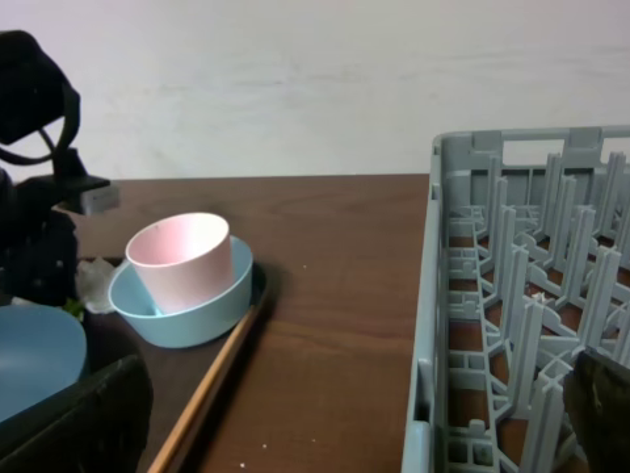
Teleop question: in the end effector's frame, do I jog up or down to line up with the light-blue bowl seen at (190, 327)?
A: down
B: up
A

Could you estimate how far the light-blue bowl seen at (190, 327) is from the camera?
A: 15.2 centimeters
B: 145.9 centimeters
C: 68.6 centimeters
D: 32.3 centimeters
D

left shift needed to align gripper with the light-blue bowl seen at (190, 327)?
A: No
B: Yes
B

